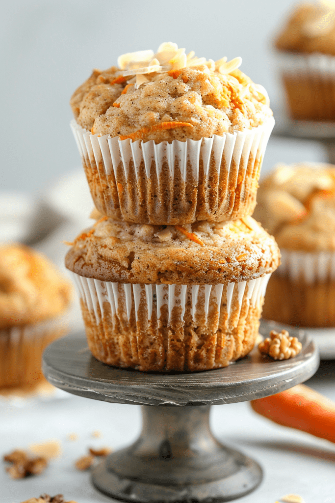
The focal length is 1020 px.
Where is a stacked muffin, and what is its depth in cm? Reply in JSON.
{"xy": [171, 211], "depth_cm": 35.3}
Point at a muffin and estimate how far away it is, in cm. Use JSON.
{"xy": [172, 292], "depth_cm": 35.7}
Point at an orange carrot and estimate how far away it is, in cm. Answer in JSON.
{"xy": [154, 128], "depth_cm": 34.2}
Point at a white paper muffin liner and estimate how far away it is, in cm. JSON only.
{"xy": [174, 176], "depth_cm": 34.9}
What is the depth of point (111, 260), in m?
0.357
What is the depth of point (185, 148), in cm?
34.4
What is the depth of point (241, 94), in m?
0.354
